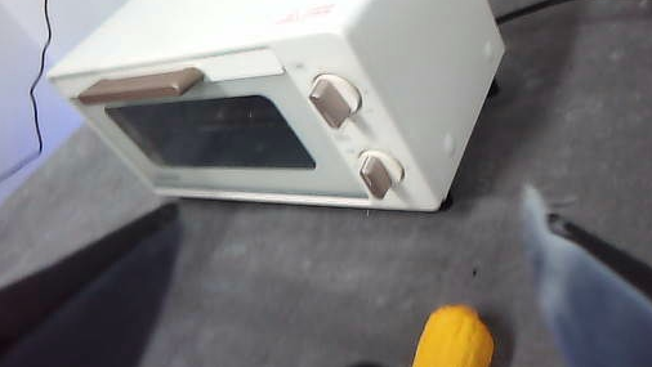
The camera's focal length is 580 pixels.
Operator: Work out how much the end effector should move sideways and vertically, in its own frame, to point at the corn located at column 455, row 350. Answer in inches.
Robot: Go 2.3 inches right and 7.7 inches down.
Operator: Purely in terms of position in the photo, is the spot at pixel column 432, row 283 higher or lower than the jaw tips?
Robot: The spot at pixel column 432, row 283 is lower in the photo.
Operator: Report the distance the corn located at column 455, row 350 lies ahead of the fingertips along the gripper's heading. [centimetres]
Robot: 16.0 centimetres ahead.
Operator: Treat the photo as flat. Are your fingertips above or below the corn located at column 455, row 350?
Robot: In the photo, the fingertips are above the corn located at column 455, row 350.
